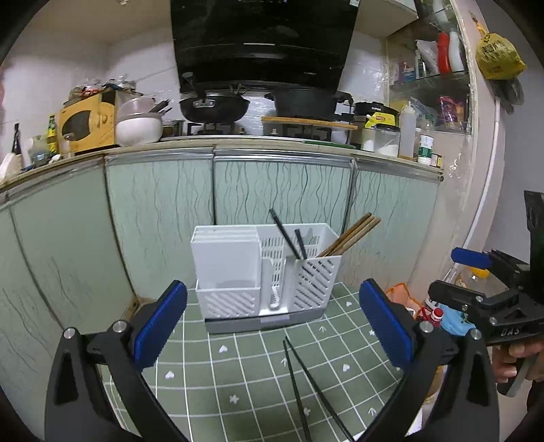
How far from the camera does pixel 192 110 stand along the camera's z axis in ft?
2.36

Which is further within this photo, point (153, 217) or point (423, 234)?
point (423, 234)

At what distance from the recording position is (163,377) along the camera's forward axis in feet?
0.77

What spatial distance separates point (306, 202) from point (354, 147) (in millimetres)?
277

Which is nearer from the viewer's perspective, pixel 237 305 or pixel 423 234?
pixel 237 305

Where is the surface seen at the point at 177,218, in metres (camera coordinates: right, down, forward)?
(-0.331, -0.023, 0.681)

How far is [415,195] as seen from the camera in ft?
2.20

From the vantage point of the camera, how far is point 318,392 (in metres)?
0.24

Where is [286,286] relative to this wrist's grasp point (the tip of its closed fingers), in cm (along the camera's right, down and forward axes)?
(2.5, 6.6, 20.4)

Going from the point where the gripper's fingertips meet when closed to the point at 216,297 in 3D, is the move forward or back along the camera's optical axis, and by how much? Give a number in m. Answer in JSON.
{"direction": "forward", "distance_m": 0.186}

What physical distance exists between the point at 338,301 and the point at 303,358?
185mm

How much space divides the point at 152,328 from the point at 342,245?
0.988 ft

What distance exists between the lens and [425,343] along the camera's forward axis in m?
0.05

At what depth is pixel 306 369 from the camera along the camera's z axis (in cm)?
28.6

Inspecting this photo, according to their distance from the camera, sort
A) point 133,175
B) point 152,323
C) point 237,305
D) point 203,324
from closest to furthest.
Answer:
point 152,323
point 237,305
point 203,324
point 133,175

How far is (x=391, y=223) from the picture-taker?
707mm

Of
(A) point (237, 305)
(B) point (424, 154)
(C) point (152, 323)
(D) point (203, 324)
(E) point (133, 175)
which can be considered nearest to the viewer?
(C) point (152, 323)

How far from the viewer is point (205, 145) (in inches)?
23.50

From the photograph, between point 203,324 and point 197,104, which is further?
point 197,104

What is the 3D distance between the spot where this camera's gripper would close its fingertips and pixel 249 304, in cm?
23.1

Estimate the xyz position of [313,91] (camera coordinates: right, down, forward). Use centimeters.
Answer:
(16.9, -54.4, 71.8)

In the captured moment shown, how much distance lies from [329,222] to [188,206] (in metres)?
0.48

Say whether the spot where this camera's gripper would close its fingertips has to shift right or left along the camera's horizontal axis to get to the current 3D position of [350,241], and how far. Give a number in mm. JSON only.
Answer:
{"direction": "right", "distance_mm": 122}

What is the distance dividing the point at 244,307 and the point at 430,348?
32.4 centimetres

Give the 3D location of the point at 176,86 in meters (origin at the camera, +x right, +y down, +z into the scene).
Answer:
(-0.568, -0.823, 0.948)

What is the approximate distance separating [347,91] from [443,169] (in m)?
0.73

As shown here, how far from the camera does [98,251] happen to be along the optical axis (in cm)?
58.1
